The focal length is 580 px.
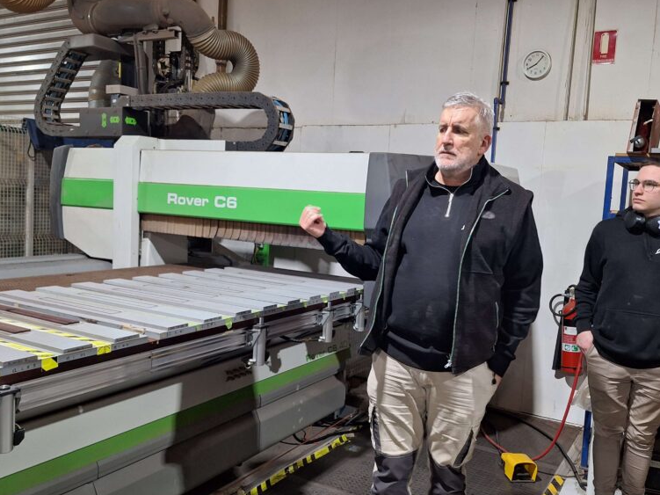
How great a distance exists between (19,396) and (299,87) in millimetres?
3470

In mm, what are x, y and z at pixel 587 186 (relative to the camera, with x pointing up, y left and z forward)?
(367, -1558, 3519)

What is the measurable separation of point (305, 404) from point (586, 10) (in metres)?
2.81

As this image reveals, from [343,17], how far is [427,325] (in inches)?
121

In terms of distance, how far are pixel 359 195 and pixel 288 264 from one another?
5.27ft

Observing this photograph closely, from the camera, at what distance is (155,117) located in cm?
365

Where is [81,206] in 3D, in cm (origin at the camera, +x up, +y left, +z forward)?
(24, 144, 339)

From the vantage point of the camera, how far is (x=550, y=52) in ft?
11.8

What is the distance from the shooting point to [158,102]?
3289 mm

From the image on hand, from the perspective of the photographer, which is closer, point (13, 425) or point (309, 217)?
point (13, 425)

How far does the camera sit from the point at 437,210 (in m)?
1.86

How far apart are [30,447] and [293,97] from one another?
339 centimetres

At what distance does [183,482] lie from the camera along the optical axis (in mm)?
2090

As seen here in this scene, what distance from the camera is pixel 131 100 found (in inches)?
133

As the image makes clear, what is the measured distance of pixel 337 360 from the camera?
2905 millimetres

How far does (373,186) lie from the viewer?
2.53 metres

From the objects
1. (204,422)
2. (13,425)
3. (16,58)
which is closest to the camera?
(13,425)

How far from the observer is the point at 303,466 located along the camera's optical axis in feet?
9.72

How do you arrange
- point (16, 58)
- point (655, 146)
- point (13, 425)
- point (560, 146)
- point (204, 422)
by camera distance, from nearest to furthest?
point (13, 425)
point (204, 422)
point (655, 146)
point (560, 146)
point (16, 58)

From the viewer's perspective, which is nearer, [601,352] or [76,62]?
[601,352]

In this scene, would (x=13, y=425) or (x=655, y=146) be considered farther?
(x=655, y=146)

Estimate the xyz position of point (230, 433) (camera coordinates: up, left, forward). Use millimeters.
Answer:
(-728, 388, 2283)

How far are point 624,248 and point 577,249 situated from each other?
116 centimetres
